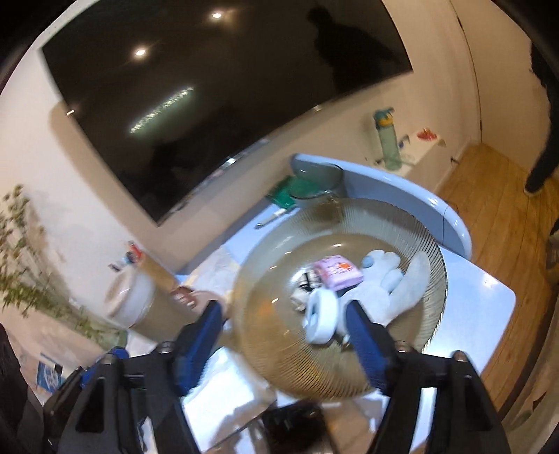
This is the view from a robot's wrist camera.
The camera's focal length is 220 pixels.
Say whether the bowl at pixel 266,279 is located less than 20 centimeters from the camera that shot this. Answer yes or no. No
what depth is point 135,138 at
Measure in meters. About 0.277 meters from the camera.
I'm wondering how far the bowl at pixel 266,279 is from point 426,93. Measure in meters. It comes to 1.270 meters.
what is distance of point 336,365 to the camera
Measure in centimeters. Roughly 23.3 centimeters.
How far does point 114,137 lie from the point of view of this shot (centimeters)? Estimated at 25.5 centimeters.
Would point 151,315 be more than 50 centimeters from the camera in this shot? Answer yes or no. No
